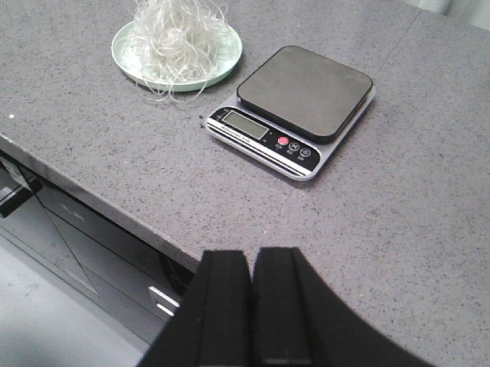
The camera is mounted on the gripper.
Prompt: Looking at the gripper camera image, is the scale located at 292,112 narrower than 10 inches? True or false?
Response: true

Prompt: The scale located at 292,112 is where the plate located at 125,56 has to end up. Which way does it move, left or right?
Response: right

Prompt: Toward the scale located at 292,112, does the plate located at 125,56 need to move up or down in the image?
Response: down

